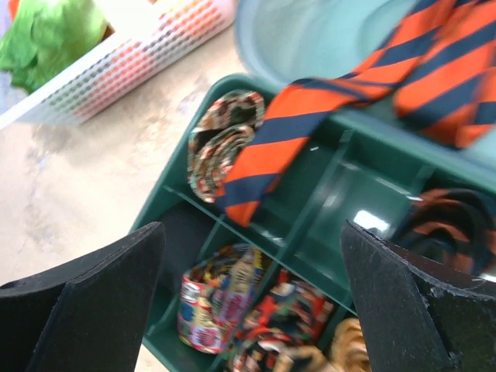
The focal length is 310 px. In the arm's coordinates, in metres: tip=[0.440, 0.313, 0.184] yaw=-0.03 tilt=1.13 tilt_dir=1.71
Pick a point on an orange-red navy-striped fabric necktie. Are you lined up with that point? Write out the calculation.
Orange-red navy-striped fabric necktie: pixel (436, 57)
Spot straight below the gripper: (294, 239)
Error right in the image ≈ 0.121 m
Error up in the image ≈ 0.150 m
Image right, in the arm's axes = (cos(yaw), sin(yaw)) = (cos(-0.03), sin(-0.03)) = (1.000, -0.030)
Image up, in the arm's axes = (-sin(yaw), cos(yaw)) = (0.030, 1.000)
Move = error right · image right + error up · image up = 0.121 · (1.000, -0.030) + 0.150 · (0.030, 1.000) = (0.126, 0.146) m
Goal = tip + move = (0.440, 0.313) + (0.126, 0.146) = (0.566, 0.459) m
Length of the move = √(0.126² + 0.146²) = 0.193 m
Lined up (within 0.02 m)? 0.193 ≥ 0.02, so no
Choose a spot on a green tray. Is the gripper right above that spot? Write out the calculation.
Green tray: pixel (360, 170)
Spot straight below the gripper: (294, 239)
Error right in the image ≈ 0.052 m
Error up in the image ≈ 0.067 m
Image right, in the arm's axes = (cos(yaw), sin(yaw)) = (cos(-0.03), sin(-0.03)) = (1.000, -0.030)
Image up, in the arm's axes = (-sin(yaw), cos(yaw)) = (0.030, 1.000)
Move = error right · image right + error up · image up = 0.052 · (1.000, -0.030) + 0.067 · (0.030, 1.000) = (0.054, 0.065) m
Goal = tip + move = (0.440, 0.313) + (0.054, 0.065) = (0.494, 0.378) m
Length of the move = √(0.054² + 0.065²) = 0.085 m
Lined up (within 0.02 m)? 0.085 ≥ 0.02, so no
